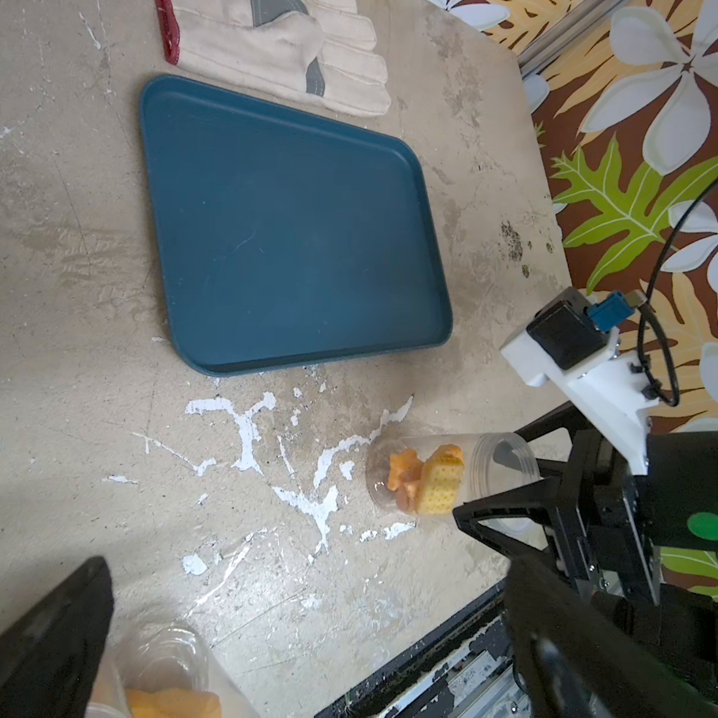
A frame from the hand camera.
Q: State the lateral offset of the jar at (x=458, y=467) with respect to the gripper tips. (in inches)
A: 4.4 inches to the right
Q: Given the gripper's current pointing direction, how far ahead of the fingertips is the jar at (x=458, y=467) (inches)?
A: 6.7 inches
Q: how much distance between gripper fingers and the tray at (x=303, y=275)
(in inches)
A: 11.1 inches
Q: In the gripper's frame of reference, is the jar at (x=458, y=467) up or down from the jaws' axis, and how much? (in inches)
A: 4.7 inches down
